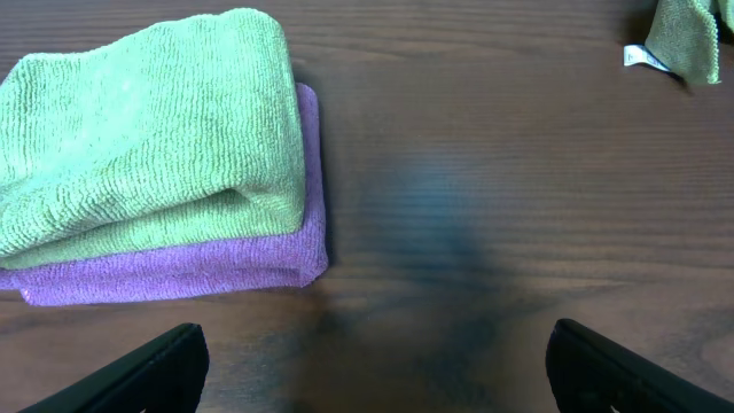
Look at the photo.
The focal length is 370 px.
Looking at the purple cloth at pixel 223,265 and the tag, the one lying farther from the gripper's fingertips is the tag.
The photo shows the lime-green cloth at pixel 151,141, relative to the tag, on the left.
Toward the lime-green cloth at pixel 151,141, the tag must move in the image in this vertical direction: down.
